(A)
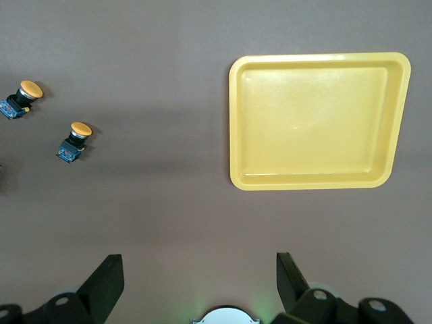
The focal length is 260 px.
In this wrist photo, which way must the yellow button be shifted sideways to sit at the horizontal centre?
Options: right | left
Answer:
right
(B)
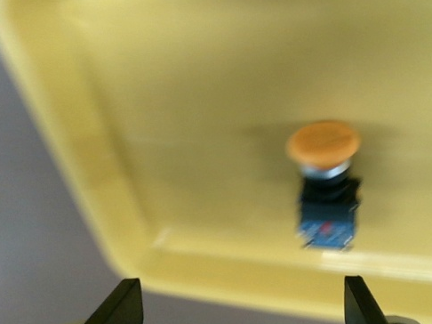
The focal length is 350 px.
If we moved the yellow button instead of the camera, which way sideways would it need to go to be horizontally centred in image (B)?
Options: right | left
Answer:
left
